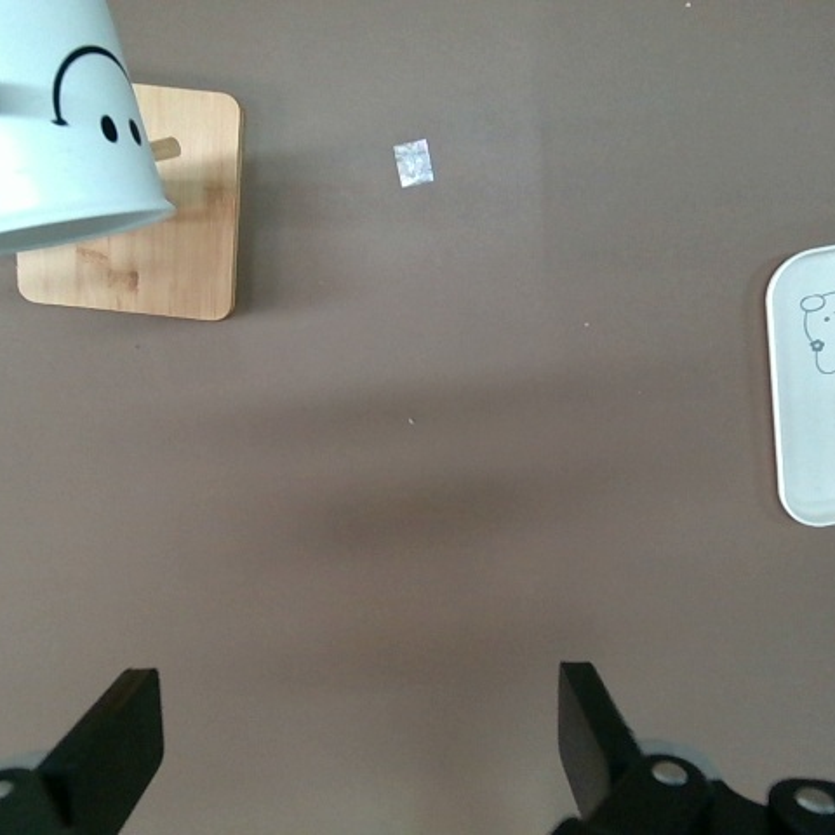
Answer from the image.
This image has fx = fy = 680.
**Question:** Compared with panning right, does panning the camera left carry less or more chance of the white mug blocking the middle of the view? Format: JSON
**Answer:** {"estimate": "more"}

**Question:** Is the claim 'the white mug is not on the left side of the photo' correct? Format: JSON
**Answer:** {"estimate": "no"}

